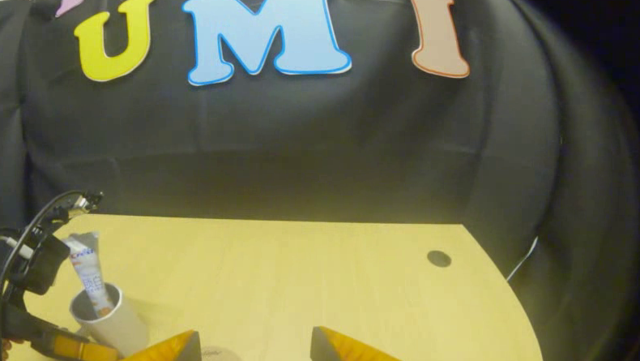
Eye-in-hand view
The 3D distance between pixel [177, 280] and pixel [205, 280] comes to 4.9 cm.
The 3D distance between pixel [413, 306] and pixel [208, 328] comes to 29.0 cm.
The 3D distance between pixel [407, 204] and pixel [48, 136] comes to 106.4 cm.
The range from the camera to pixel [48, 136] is 48.4 cm.
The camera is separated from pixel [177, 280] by 34.0 cm.
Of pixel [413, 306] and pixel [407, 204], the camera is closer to pixel [413, 306].
